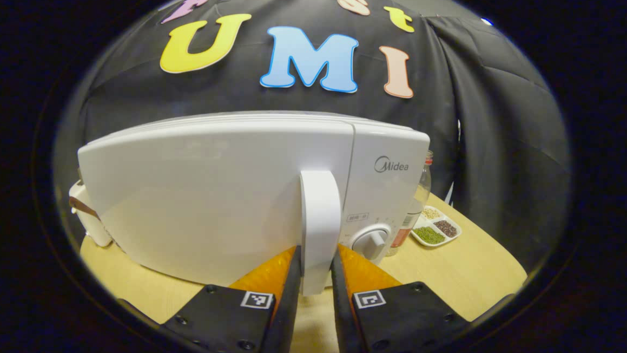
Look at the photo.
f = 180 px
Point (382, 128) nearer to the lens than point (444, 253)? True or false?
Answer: true
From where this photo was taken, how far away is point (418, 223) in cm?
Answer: approx. 34.9 centimeters
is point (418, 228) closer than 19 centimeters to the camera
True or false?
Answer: false
